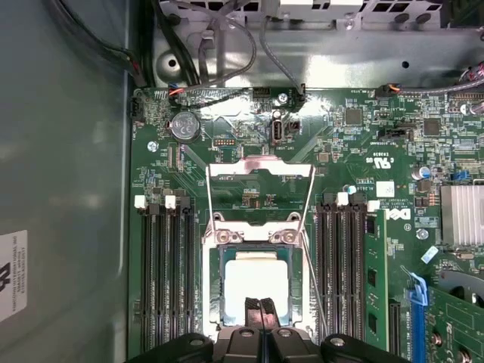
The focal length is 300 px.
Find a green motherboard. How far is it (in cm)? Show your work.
Pixel: (372, 160)
Endpoints: (130, 221), (444, 226)
Span in the image = √((444 − 130)² + (226 − 221)²) = 314 px
True span ≈ 22.7 cm
Depth = focal length × true span ÷ span in the image = 300 × 22.7 ÷ 314 = 21.7 cm
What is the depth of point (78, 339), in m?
0.154
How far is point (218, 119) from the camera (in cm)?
21.9
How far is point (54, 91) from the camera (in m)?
0.132
